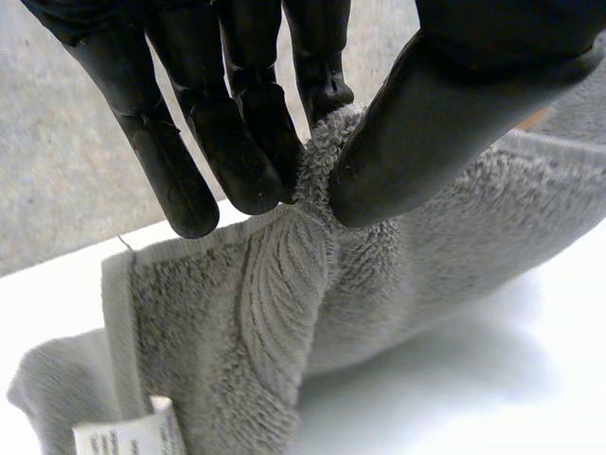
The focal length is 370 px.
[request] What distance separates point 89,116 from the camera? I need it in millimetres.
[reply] 601mm.
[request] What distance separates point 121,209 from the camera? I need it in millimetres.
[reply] 664mm.
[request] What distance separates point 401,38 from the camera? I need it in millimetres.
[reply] 1058mm.
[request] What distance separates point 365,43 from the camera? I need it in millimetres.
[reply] 969mm.
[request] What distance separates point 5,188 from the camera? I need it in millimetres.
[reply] 550mm.
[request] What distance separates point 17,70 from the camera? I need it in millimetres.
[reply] 532mm.
